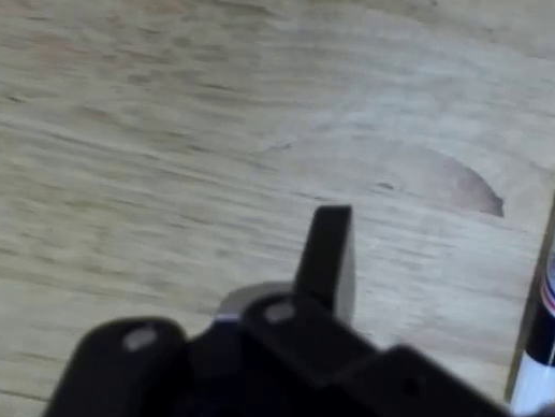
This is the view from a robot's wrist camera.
the spot at pixel [412, 146] range from camera: 23cm.
the spot at pixel [244, 307] range from camera: 12cm.
the spot at pixel [146, 49] range from camera: 22cm.
the spot at pixel [476, 162] range from camera: 23cm.
the spot at pixel [397, 202] range from camera: 24cm.
the spot at pixel [470, 75] range from camera: 22cm.
